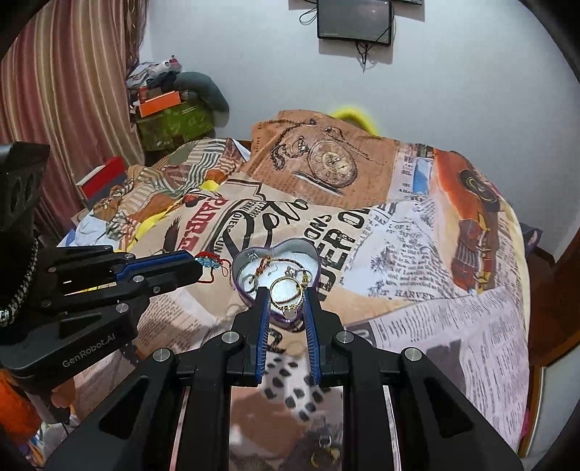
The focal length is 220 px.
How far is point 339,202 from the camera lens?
0.476m

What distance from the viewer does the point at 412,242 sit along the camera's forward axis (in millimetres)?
289

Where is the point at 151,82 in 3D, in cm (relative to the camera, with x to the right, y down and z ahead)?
(-87.4, -104.5, 102.4)

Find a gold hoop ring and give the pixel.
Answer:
[286, 290]

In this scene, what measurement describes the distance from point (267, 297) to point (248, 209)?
0.857 ft

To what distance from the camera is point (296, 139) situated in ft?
1.680

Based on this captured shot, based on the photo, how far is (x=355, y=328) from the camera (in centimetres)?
19.8

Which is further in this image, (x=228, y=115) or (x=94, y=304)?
(x=228, y=115)

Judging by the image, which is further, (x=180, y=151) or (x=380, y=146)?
(x=180, y=151)

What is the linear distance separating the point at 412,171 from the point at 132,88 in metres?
1.880

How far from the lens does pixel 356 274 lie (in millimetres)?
263

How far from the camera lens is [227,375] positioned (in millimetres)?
64

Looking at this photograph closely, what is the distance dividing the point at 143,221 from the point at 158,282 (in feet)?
1.961

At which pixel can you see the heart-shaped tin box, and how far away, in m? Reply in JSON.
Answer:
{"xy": [241, 290], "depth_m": 0.237}

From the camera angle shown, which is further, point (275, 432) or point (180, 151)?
point (180, 151)

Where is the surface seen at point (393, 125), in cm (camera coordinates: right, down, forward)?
(64.6, -66.7, 106.7)

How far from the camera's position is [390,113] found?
1027 mm

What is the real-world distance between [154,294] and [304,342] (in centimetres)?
14.9

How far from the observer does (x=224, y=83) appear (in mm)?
1286

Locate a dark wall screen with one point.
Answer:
(353, 20)

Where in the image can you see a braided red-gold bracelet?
[262,266]
